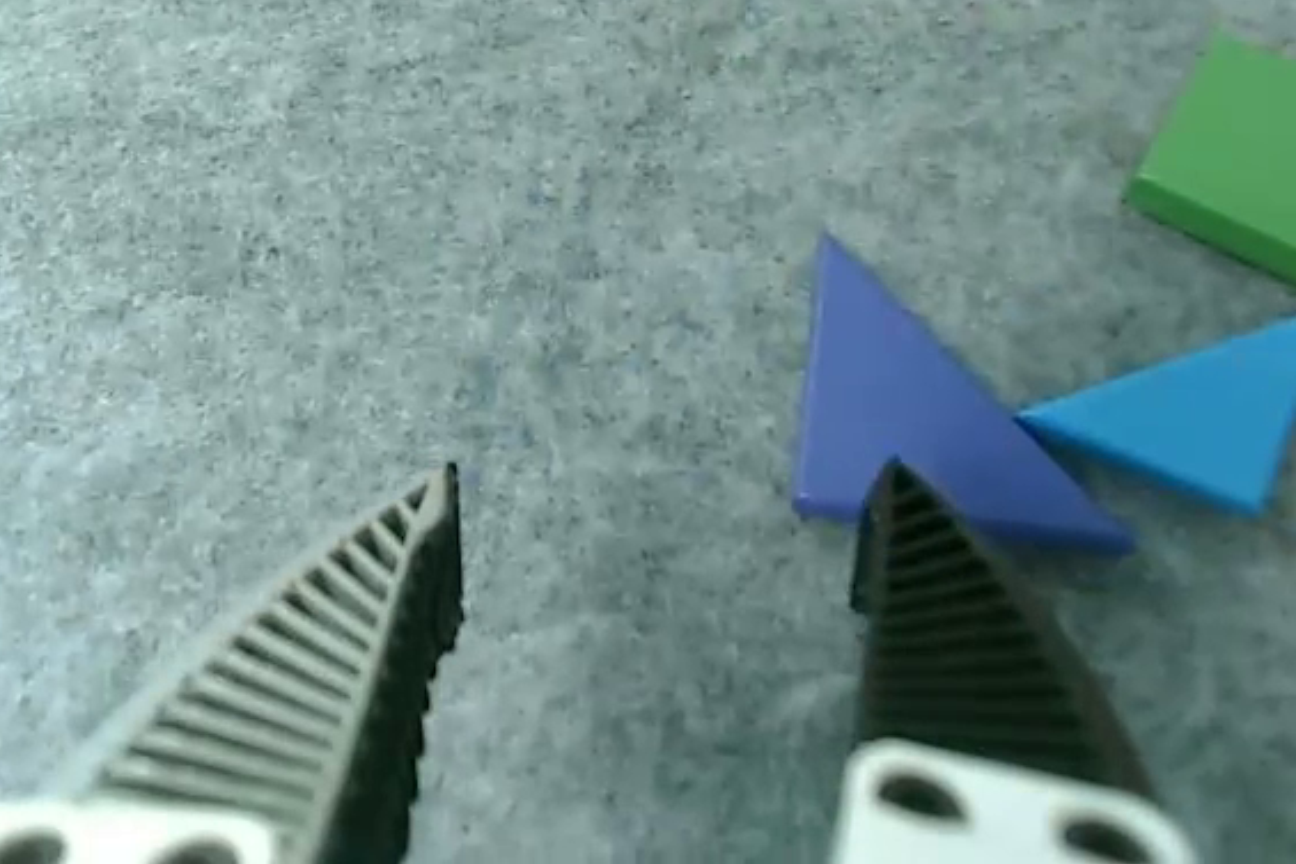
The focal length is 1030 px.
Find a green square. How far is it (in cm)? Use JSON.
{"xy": [1237, 156], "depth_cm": 14.9}
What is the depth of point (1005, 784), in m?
0.074
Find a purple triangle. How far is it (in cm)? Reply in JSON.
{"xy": [881, 397], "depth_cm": 14.4}
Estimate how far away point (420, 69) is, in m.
0.190
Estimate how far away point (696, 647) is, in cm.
14.7
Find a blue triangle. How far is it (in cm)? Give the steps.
Location: (1191, 420)
Edge pixels: (1159, 362), (1207, 500)
Span in pixels = √((1207 - 1159)² + (500 - 362)²) = 146 px
Real span ≈ 1.9 cm
Depth = focal length · real span / span in pixels = 1030 · 1.9 / 146 = 13.4 cm
